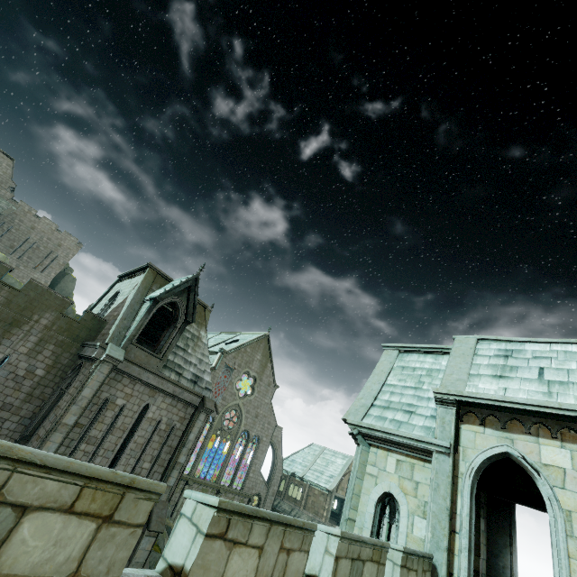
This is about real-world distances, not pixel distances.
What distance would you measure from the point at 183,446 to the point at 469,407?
50.8 feet

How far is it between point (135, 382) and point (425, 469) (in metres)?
14.6

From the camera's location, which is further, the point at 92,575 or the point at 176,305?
the point at 176,305

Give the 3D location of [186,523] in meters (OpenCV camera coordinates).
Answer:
(-1.20, 2.74, 3.37)

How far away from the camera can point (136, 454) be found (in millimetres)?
15773

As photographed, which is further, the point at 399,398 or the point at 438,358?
the point at 438,358

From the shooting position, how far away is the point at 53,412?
1398cm

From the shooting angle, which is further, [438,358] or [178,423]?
[178,423]

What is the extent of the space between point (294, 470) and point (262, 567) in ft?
180

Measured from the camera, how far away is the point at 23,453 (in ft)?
7.09

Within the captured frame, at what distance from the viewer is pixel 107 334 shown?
16328mm

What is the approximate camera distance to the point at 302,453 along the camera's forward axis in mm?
53844

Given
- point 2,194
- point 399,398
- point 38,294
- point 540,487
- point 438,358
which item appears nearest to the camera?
point 540,487

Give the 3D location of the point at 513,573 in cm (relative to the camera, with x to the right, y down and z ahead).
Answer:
(867, 1100, 1112)

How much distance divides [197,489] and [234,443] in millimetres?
6445

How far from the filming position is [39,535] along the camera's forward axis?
7.13 feet

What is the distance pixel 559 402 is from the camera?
7.66 m

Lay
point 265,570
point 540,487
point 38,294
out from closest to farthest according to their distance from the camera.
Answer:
point 265,570 < point 540,487 < point 38,294

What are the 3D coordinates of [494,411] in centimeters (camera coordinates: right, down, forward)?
(637, 380, 891)

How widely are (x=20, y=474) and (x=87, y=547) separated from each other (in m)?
0.86

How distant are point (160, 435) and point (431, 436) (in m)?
14.7

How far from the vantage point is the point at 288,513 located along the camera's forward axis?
45469 mm

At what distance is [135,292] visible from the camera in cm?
1786
